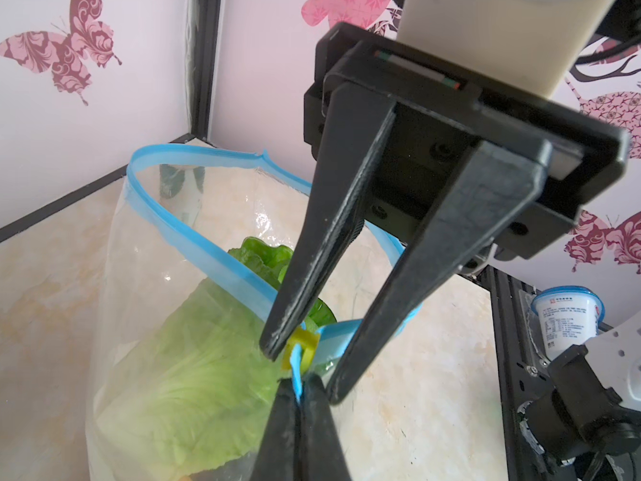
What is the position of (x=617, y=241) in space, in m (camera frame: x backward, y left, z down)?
(-0.615, -0.525, -0.002)

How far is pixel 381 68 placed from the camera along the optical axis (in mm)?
100

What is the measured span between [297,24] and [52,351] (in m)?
0.610

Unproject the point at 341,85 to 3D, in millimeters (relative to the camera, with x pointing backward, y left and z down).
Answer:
(-98, -6, -46)

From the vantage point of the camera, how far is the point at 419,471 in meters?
0.399

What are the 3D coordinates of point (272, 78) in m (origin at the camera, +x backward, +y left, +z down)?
(-0.654, 0.105, -0.325)

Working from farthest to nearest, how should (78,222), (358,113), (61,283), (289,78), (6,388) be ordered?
(289,78) → (78,222) → (61,283) → (6,388) → (358,113)

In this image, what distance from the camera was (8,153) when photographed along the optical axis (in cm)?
41.1

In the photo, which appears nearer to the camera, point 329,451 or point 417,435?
point 329,451

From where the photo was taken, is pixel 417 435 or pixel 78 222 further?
pixel 78 222

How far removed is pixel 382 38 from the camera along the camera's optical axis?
0.351ft

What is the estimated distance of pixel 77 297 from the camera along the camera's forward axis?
1.280ft

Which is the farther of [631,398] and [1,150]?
[1,150]

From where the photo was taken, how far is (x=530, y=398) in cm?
51.4

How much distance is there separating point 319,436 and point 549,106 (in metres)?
0.106

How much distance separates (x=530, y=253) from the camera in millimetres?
132

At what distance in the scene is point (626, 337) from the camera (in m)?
0.358

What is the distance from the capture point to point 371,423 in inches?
16.34

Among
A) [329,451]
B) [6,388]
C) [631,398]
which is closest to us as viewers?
[329,451]

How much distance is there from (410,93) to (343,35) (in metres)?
0.036

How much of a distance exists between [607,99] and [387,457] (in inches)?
22.63

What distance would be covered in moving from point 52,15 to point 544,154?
0.584 metres

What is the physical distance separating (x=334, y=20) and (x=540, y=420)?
0.647 metres
